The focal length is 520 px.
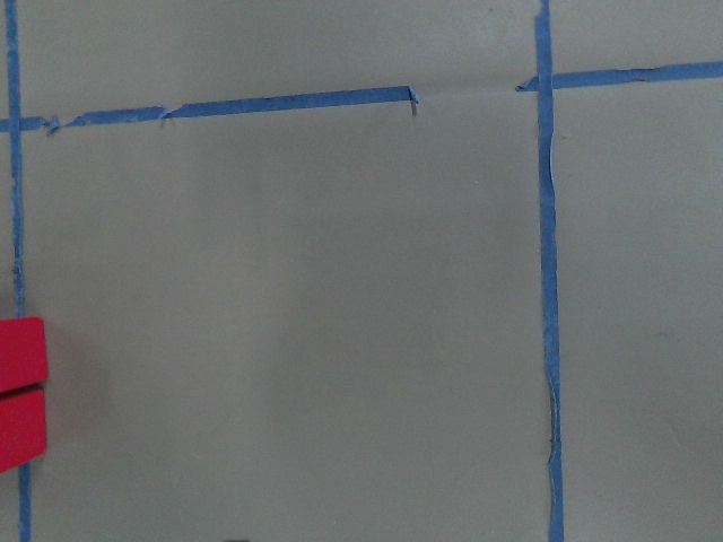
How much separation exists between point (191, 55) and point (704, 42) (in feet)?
1.16

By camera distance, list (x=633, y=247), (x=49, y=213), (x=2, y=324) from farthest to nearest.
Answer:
(x=49, y=213), (x=2, y=324), (x=633, y=247)

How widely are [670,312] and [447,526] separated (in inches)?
8.18

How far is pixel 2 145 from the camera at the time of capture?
0.41m

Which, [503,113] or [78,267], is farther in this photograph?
[78,267]

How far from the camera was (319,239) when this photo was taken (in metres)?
0.37

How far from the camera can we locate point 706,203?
0.34 meters

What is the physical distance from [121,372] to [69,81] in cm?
22.6

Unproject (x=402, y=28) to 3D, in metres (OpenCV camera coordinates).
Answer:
(0.028, -0.168, 0.365)

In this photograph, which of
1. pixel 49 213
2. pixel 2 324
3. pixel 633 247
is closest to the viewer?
pixel 633 247

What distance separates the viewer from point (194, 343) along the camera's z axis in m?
0.39

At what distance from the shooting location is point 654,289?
34.3cm

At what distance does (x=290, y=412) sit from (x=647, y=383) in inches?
9.58

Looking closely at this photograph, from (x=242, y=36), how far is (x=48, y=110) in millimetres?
163

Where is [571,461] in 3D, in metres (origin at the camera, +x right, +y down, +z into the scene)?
(0.139, 0.129, 0.350)

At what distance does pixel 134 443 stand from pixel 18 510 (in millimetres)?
115

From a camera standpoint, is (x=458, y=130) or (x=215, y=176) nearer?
(x=458, y=130)

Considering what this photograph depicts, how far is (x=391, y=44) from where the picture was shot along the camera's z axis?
366 millimetres

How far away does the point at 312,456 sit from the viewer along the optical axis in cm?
37.4

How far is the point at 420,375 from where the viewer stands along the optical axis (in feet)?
1.19

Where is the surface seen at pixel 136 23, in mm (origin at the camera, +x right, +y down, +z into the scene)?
(-171, -185, 392)

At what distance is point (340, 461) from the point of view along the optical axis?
1.219 feet
